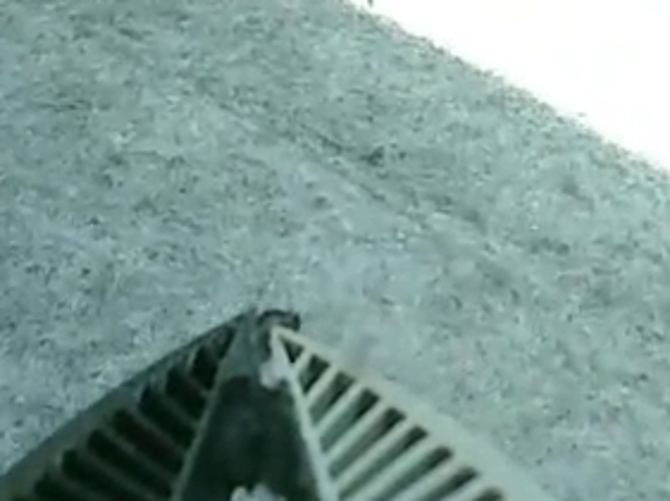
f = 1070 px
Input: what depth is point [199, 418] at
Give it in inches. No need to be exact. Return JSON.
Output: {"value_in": 5}
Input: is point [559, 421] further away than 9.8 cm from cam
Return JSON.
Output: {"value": true}
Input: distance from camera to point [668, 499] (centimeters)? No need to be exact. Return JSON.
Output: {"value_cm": 21}
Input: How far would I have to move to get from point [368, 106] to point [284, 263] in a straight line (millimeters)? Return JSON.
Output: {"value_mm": 51}
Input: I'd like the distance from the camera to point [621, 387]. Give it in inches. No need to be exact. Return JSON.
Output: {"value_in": 9}
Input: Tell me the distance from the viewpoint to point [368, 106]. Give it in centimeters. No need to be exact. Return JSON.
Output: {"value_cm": 27}
